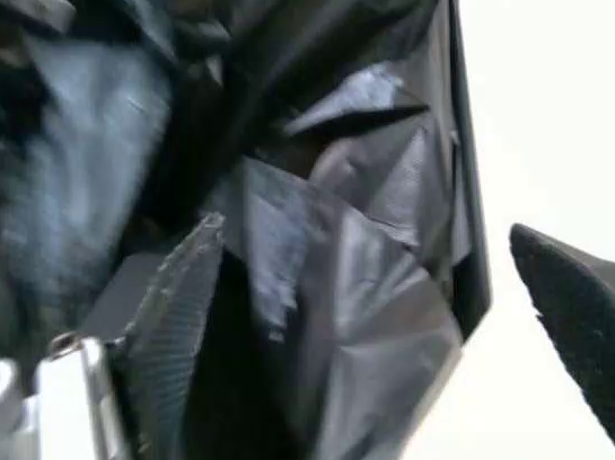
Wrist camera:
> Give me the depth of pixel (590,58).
209 millimetres
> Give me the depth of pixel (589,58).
210 millimetres
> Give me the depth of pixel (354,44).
199 millimetres
